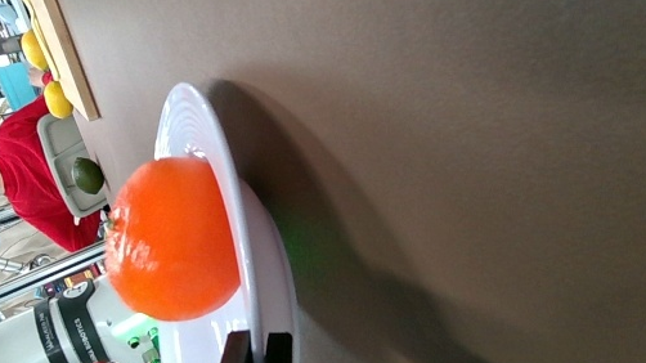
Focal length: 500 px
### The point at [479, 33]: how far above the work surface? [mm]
0 mm

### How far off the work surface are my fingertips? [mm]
42 mm

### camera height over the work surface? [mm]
77 mm

